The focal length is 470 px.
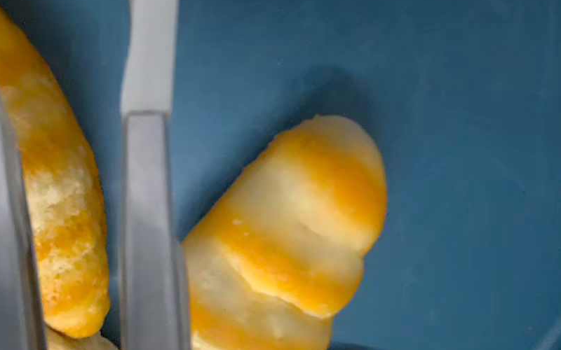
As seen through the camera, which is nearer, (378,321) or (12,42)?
(12,42)

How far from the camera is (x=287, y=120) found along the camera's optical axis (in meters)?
0.173

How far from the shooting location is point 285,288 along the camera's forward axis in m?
0.156

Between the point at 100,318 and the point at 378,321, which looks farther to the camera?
the point at 378,321

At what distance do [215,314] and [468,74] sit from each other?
105 mm

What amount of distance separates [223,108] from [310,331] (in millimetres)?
75

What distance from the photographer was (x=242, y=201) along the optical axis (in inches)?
6.23

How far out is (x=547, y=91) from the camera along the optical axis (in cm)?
18.5

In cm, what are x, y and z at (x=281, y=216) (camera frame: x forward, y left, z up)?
(15.4, 0.1, -1.2)

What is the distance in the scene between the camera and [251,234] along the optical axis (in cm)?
15.4

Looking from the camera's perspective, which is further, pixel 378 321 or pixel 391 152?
pixel 378 321

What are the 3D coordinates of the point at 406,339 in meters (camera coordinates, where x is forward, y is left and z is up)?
(0.213, -0.045, -0.062)

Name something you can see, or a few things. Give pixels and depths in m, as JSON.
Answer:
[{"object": "teal tray", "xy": [480, 68], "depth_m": 0.179}]

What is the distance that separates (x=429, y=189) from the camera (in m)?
0.191

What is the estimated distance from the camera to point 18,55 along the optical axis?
0.424 ft

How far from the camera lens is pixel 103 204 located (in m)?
0.165
